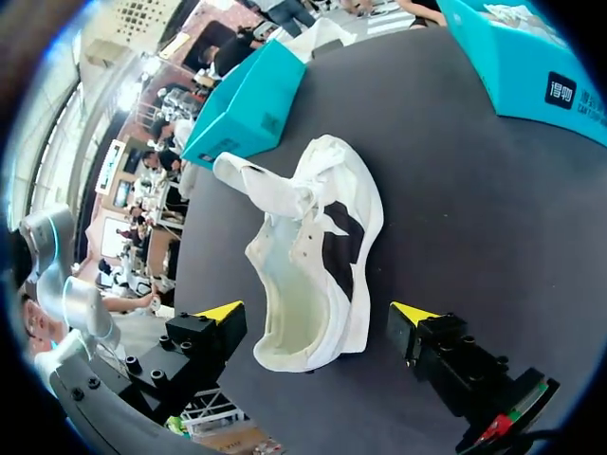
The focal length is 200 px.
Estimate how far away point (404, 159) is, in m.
0.228
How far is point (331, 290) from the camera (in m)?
0.163
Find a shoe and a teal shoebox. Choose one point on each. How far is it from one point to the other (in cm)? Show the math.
Shoe: at (323, 222), depth ~ 18.2 cm
Teal shoebox: at (241, 120), depth ~ 31.6 cm
Offset across the image ~ 25.2 cm
Depth offset = 31.6 - 18.2 = 13.4 cm
Total distance = sqrt(offset across the image**2 + depth offset**2) = sqrt(25.2**2 + 13.4**2) = 28.5 cm
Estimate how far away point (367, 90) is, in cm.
28.3
